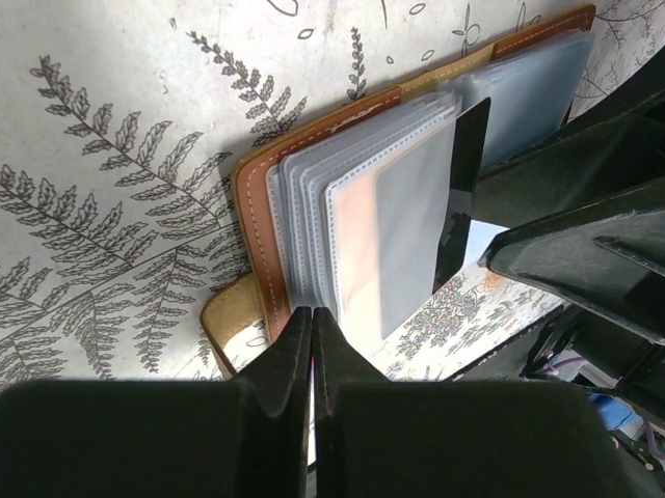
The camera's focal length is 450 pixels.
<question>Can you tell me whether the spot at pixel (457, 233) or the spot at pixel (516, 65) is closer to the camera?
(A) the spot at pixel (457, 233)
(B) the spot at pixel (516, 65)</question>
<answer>B</answer>
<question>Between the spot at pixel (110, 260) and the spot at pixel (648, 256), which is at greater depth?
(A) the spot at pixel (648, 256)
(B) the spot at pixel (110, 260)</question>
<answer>A</answer>
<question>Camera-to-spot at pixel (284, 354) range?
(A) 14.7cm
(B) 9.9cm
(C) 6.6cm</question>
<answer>B</answer>
